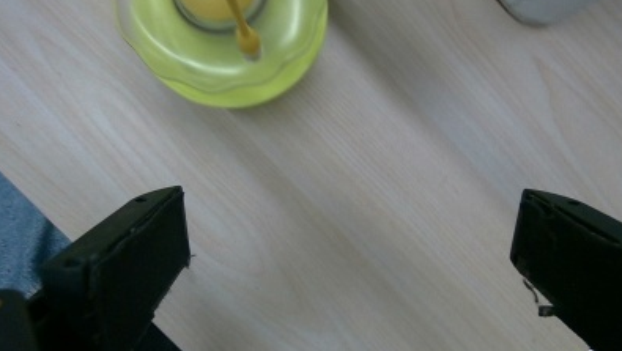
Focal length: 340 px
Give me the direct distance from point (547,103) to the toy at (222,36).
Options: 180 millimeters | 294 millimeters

180 millimeters

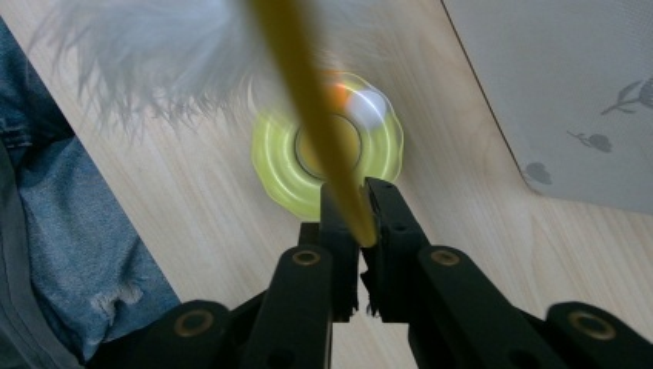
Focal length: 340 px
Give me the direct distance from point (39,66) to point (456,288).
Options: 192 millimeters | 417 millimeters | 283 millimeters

283 millimeters

